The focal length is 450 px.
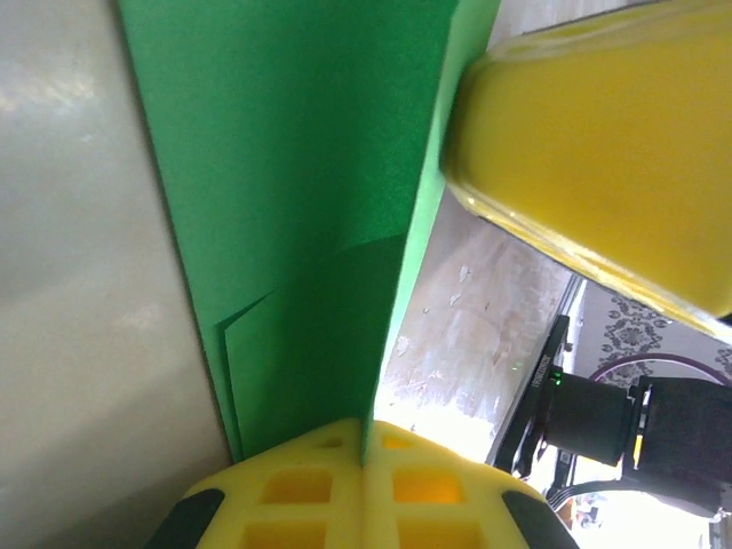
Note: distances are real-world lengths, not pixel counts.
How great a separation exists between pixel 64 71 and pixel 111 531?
2.26 inches

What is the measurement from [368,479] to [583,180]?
50 mm

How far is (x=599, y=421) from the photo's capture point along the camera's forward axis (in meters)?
0.338

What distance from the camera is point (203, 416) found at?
70 mm

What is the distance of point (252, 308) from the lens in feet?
0.235

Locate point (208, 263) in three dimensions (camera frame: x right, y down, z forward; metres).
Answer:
(-0.021, -0.002, 0.064)

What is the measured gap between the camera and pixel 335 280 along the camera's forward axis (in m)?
0.076

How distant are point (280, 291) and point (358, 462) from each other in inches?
1.19

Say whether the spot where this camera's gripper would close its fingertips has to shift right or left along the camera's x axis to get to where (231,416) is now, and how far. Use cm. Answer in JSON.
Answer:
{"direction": "left", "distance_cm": 2.2}

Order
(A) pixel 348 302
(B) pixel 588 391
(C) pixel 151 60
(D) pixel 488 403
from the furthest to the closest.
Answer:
(B) pixel 588 391 > (D) pixel 488 403 > (A) pixel 348 302 > (C) pixel 151 60

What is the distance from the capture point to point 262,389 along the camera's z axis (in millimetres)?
78

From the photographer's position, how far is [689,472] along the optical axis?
0.961 feet

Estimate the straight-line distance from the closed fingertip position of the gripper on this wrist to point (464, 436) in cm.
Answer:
13.7

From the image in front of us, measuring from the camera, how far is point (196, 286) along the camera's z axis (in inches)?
2.50

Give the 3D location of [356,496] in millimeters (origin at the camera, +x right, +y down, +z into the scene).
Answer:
(0, 31, 63)

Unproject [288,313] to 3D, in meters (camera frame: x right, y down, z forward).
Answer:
(-0.012, 0.006, 0.077)

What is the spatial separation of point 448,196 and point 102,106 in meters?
0.106

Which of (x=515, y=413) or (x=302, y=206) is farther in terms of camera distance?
(x=515, y=413)

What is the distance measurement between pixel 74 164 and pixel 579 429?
38.1cm

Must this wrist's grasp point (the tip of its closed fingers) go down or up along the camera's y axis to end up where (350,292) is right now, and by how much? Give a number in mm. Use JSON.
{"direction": "up", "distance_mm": 32}

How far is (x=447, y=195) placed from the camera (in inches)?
5.43

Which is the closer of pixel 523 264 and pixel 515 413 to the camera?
pixel 523 264

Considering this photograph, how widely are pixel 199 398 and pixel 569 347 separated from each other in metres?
0.444

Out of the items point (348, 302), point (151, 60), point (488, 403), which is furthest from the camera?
point (488, 403)

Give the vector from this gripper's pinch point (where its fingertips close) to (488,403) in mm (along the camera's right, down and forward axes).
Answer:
(71, 34, 152)

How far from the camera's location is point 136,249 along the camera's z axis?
5.6cm

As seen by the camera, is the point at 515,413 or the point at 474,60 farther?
the point at 515,413
